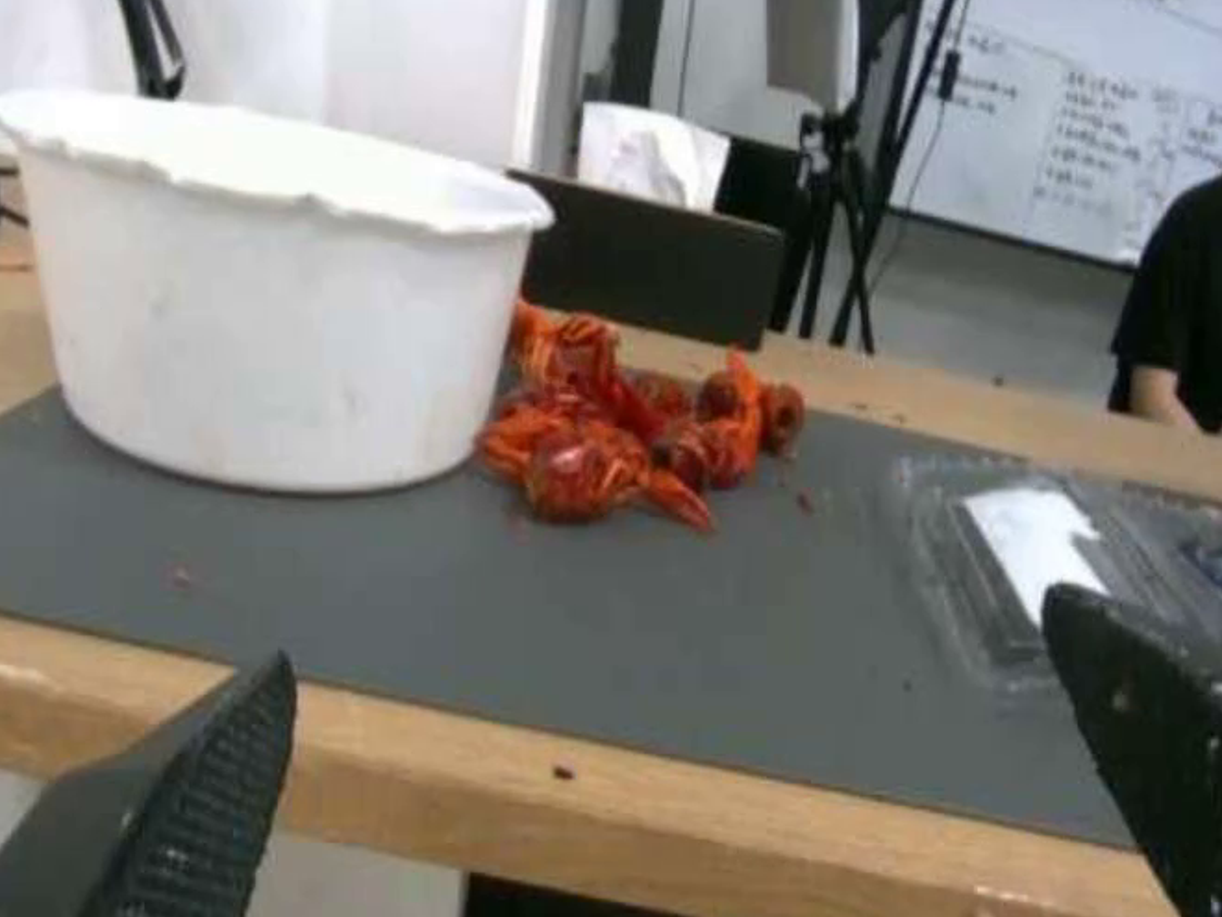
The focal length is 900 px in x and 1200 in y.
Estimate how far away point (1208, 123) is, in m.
2.584
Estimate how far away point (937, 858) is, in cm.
24.7
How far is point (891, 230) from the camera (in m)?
2.953
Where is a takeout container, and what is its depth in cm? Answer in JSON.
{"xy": [284, 295], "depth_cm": 31.8}
